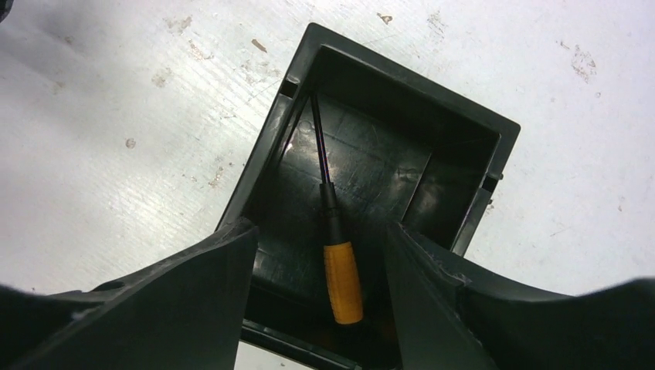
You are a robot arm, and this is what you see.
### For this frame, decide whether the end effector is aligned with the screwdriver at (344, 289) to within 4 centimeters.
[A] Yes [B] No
[B]

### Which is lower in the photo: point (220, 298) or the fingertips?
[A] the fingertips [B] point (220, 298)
[B]

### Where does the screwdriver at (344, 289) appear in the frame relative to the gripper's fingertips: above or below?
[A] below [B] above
[A]

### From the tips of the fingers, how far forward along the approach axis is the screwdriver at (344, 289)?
6 millimeters

